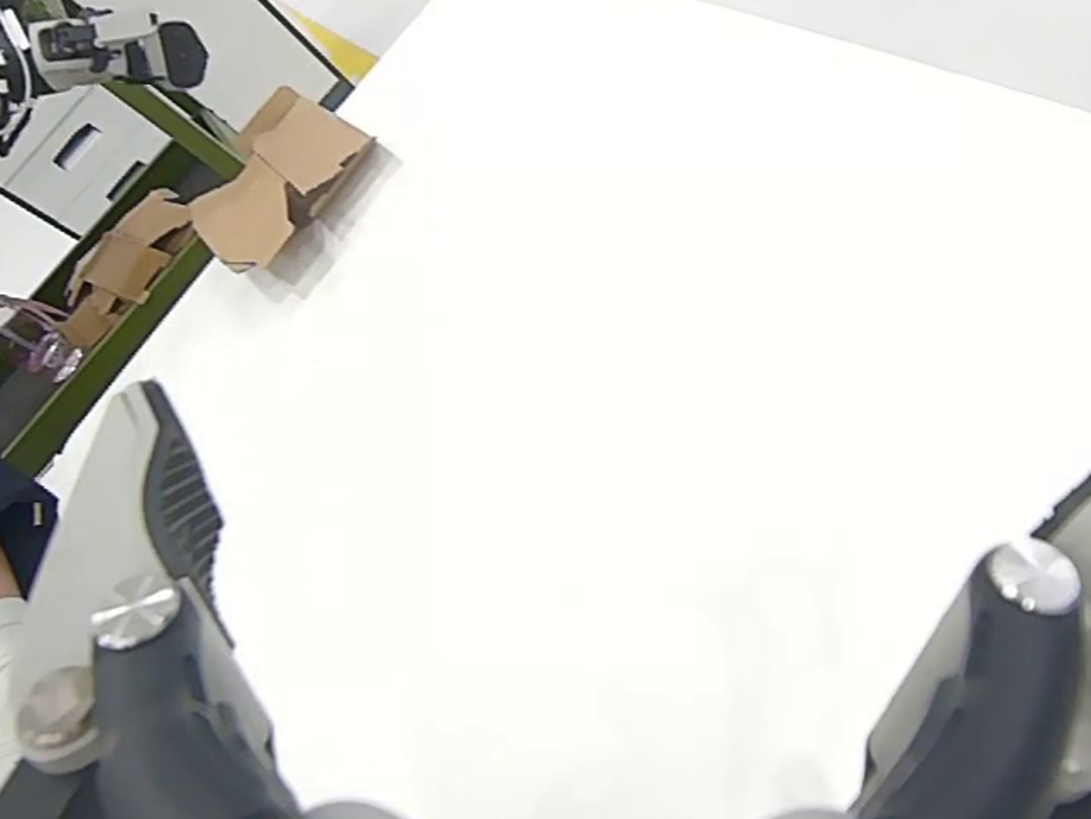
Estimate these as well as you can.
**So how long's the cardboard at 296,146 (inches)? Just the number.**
5.6

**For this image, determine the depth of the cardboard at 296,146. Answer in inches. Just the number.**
25.3

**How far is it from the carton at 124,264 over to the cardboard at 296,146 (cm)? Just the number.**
54.9

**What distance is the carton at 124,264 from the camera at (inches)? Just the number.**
40.6

